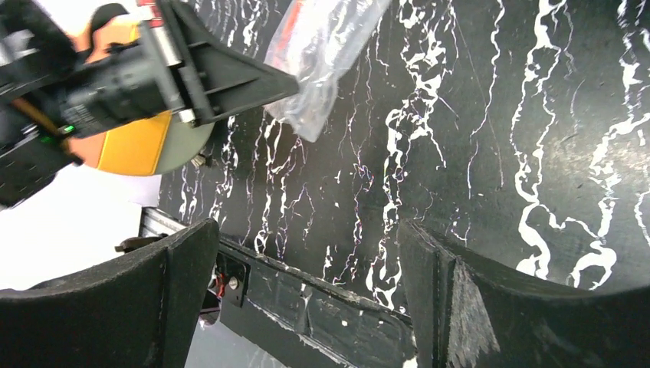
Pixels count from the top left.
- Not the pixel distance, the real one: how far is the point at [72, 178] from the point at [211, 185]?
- 310 mm.
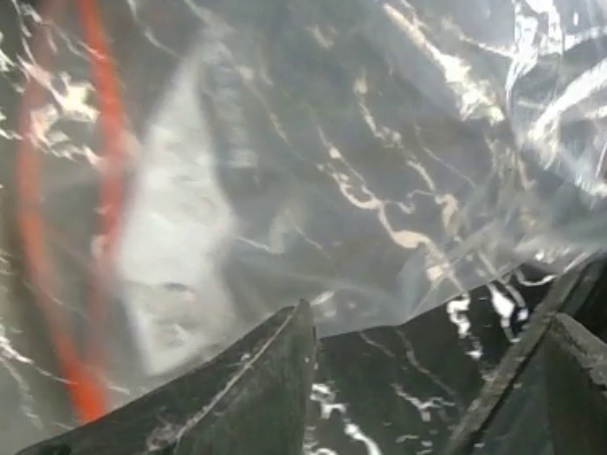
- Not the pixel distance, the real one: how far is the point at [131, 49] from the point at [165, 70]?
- 19 mm.
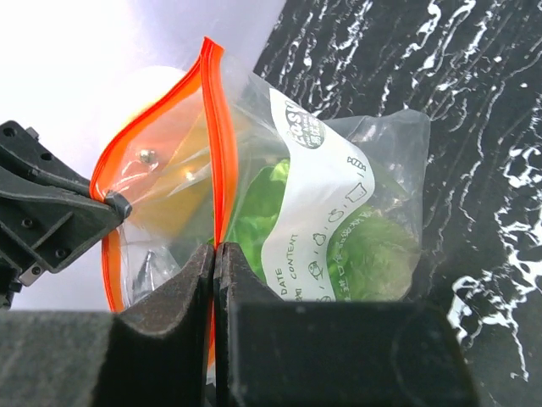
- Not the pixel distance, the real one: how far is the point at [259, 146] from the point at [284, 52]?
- 634 mm.
